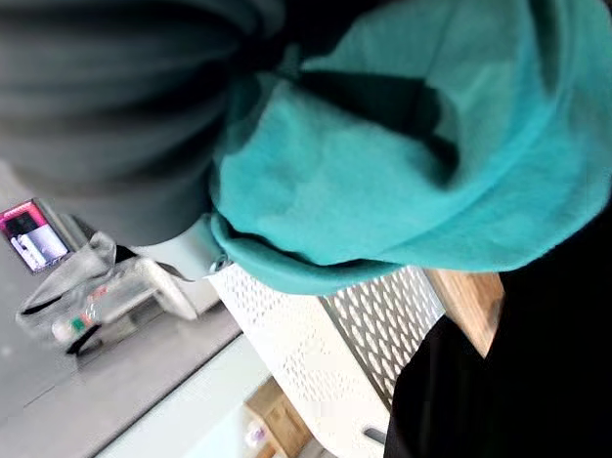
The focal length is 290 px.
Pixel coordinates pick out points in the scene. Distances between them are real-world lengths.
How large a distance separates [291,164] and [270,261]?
31 mm

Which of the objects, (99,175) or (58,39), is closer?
(58,39)

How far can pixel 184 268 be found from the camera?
0.357 ft

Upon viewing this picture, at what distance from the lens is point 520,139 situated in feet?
0.206

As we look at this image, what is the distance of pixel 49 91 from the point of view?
5.1 centimetres

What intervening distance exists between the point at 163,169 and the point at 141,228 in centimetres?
2.4

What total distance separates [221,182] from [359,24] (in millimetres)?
49

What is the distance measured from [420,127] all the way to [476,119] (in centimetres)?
1.1

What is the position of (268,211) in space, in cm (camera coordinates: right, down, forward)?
(-1.0, -0.5, 8.1)

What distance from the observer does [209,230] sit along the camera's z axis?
3.99 inches

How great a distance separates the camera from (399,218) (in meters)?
0.072

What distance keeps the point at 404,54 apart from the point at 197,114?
0.152ft

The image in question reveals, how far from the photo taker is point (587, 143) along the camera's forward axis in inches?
3.08

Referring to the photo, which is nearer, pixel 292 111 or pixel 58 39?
pixel 58 39

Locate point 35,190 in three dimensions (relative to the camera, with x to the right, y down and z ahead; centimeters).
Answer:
(-6.9, -1.0, 7.3)

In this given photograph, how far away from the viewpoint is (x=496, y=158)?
63 millimetres

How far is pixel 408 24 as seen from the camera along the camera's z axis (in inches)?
2.44

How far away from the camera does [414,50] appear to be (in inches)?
2.51

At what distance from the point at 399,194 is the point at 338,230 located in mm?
18

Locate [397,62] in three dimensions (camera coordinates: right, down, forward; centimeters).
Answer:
(1.9, -3.5, 6.5)

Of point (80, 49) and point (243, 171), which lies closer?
point (80, 49)
